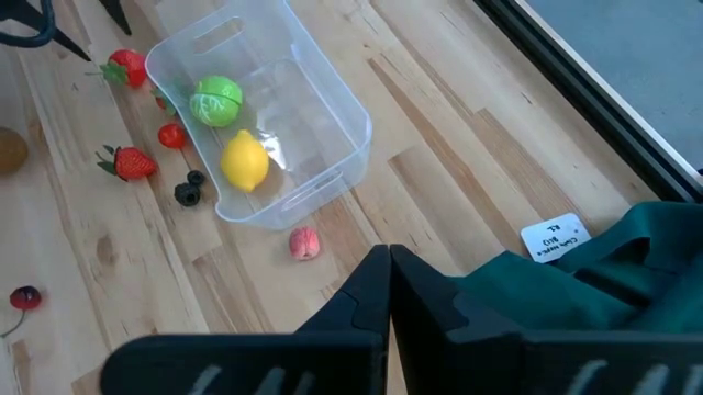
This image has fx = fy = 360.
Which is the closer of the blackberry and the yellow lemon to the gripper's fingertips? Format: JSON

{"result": "yellow lemon"}

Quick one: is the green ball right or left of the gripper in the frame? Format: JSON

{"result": "left"}

